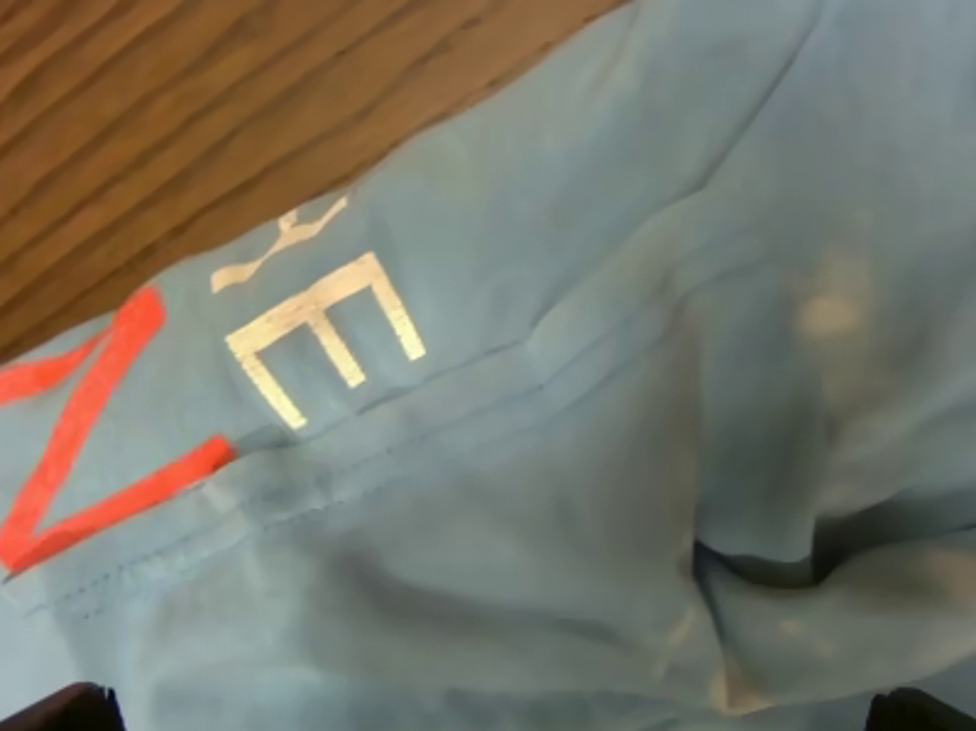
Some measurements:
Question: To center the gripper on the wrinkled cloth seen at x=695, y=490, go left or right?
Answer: right

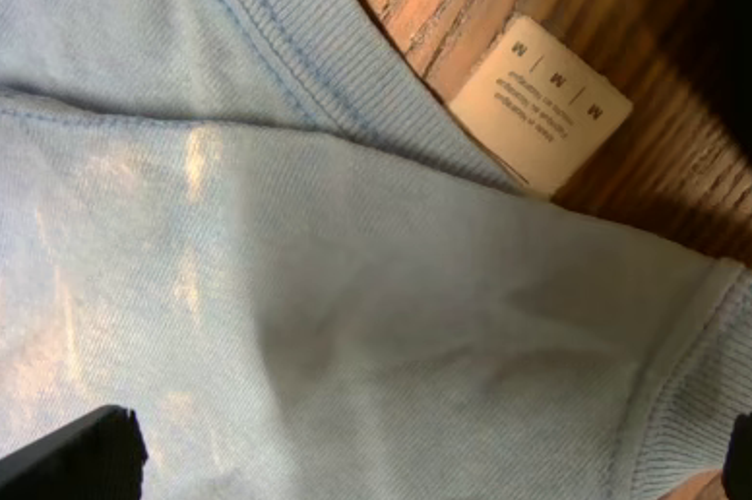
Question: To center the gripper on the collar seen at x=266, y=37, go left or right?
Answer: left

